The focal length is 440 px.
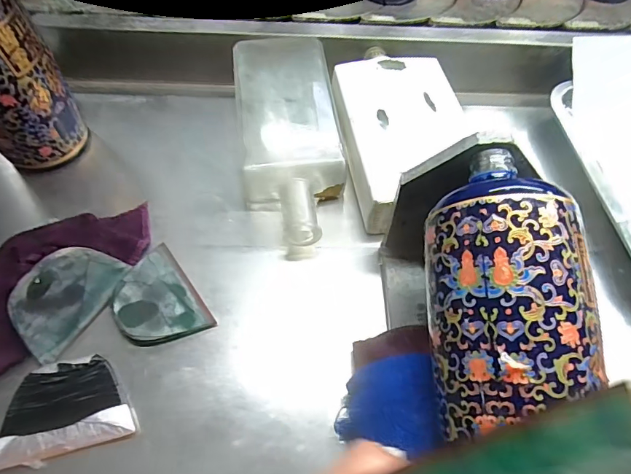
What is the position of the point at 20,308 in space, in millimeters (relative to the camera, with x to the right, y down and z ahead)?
(-208, 50, 308)

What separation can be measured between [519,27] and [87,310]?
0.516m

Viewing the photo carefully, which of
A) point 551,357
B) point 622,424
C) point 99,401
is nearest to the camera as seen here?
point 622,424

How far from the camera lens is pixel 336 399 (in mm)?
304

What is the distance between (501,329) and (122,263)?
0.282 meters

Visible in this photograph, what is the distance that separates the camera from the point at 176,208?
1.252 feet

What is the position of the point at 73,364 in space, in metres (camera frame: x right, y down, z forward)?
(-0.169, 0.089, 0.304)

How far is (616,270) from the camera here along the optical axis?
367 millimetres

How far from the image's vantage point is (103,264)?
0.340 meters

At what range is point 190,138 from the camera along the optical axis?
0.426 m

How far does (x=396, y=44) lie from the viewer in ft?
1.555

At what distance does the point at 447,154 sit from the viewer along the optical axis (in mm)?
276

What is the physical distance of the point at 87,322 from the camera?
328mm

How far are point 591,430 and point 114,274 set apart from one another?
323 mm

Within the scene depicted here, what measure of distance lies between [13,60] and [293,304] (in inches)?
10.84

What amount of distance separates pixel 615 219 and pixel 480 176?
0.596 feet

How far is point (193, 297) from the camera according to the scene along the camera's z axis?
1.106ft

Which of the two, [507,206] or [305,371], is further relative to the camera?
[305,371]

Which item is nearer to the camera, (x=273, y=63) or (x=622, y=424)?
(x=622, y=424)

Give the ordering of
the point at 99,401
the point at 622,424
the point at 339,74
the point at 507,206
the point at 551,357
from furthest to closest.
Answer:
the point at 339,74
the point at 99,401
the point at 507,206
the point at 551,357
the point at 622,424

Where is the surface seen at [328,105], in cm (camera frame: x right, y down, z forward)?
(1.2, -11.9, 39.4)

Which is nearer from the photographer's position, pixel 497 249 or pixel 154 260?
pixel 497 249
